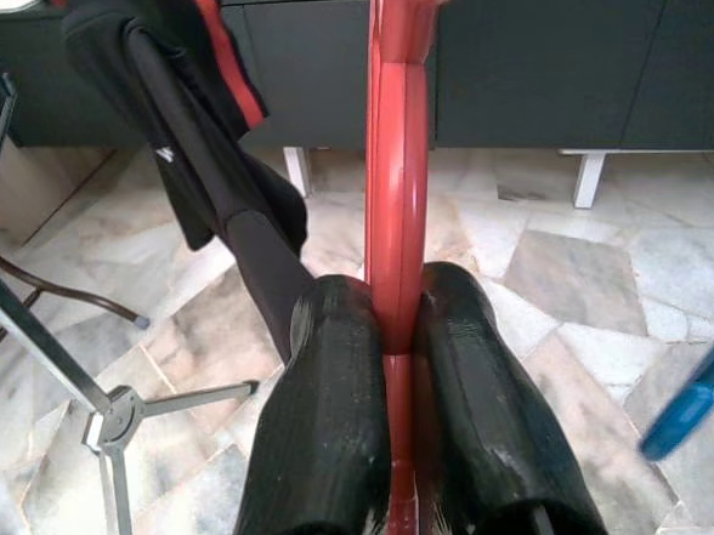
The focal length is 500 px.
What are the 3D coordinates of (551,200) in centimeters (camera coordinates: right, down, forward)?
(48.2, -16.6, 120.0)

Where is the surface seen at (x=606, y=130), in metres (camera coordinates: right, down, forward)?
(0.490, -0.270, 0.948)

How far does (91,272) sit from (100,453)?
80.4cm

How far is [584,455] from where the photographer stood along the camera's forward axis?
0.78 metres

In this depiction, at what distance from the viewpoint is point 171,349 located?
40.02 inches

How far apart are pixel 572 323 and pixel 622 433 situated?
22.7 centimetres

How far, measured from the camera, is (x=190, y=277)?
117.1 centimetres

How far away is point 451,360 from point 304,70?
1.00 meters

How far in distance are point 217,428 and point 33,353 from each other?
46.4 cm

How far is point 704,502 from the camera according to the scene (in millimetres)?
710

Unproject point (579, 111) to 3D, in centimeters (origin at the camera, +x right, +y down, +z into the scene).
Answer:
(42.8, -30.1, 92.9)

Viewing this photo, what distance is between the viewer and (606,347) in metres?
0.91

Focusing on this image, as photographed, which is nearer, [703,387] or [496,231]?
[703,387]

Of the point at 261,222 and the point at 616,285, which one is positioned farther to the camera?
the point at 616,285

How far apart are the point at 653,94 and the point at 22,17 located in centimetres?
126.7

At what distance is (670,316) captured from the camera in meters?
0.94

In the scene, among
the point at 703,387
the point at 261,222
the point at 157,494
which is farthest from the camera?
the point at 157,494

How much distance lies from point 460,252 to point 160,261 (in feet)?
2.43

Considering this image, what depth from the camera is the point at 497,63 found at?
89.3cm

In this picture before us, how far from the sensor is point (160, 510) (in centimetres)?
79.1

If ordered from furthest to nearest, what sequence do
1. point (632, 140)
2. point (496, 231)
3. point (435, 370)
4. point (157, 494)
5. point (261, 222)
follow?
point (496, 231)
point (632, 140)
point (157, 494)
point (261, 222)
point (435, 370)

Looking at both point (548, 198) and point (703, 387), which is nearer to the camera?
point (703, 387)

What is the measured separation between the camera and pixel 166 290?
1146 millimetres
